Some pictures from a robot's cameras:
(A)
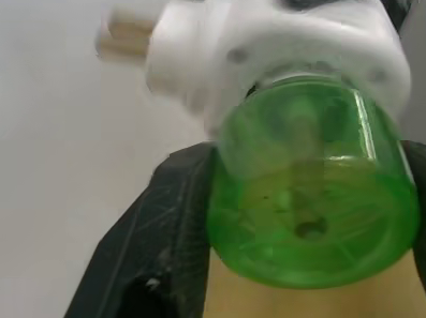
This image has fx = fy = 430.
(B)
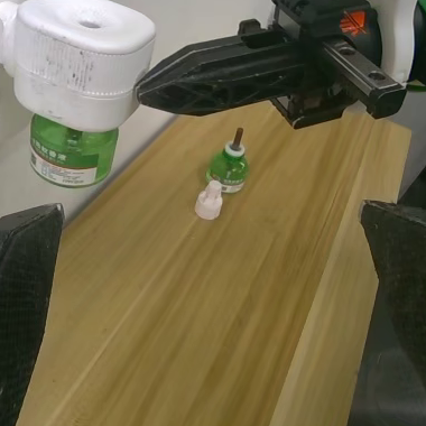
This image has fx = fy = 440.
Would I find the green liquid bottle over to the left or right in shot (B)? left
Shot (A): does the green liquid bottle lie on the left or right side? right
